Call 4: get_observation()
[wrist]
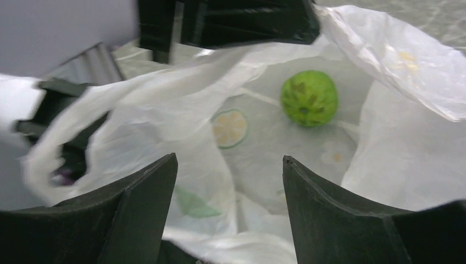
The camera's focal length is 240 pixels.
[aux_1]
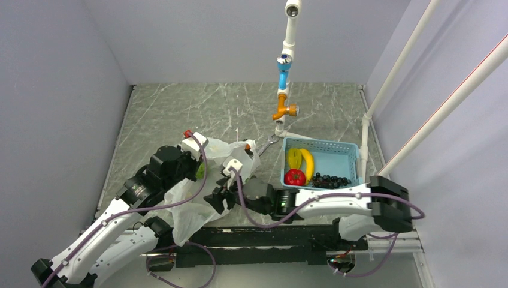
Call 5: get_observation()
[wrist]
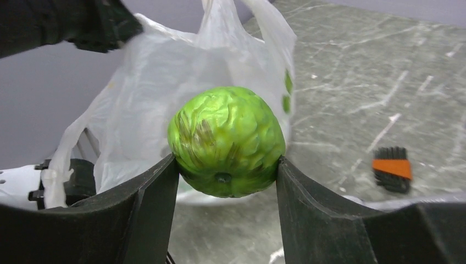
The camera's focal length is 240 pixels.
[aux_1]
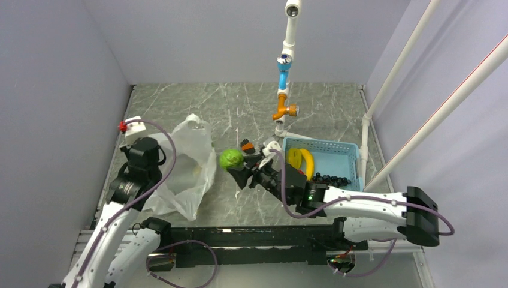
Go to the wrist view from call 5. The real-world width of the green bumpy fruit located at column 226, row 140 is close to 6.1 cm.
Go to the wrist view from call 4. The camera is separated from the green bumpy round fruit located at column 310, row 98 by 28.1 cm.
